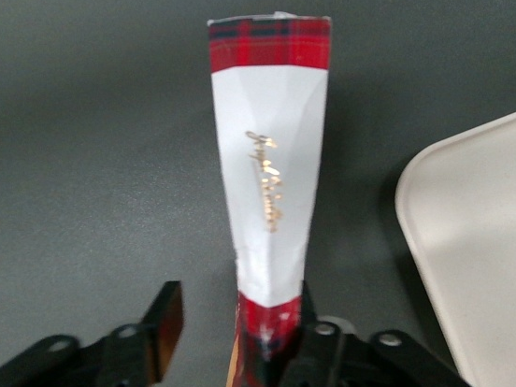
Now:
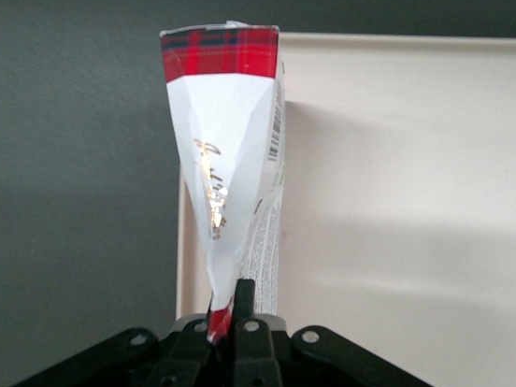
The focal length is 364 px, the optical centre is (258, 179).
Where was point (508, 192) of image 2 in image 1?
out of view
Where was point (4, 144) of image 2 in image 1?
[216, 358]
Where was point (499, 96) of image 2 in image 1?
out of view
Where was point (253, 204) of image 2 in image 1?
moved
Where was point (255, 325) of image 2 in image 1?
on the gripper
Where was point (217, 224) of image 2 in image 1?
moved
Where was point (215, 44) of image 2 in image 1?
moved
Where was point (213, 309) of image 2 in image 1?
on the gripper
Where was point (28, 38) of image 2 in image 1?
[197, 237]
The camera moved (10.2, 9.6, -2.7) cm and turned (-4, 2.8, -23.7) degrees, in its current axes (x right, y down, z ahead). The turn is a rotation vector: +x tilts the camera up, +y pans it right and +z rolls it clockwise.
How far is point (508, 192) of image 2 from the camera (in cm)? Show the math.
Same point in image 1: out of view, so can't triangulate
Estimated depth ≈ 23.2 cm
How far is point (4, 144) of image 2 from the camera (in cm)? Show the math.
Same point in image 1: (216, 358)
Lens distortion: small
With the camera's turn undone = (216, 358) rotated by (4, -2.8, 23.7) degrees = (137, 295)
Disparity in y = 295 - 144 = 151 px
Pixels from centre = 295 - 179 = 116 px
Depth = (focal length * move down - pixels from centre * move ahead) / disparity = (364 * 9.6 - 116 * (-2.7)) / 151 = (3494.4 - (-313.2)) / 151 = 3807.6 / 151 = 25.2 cm
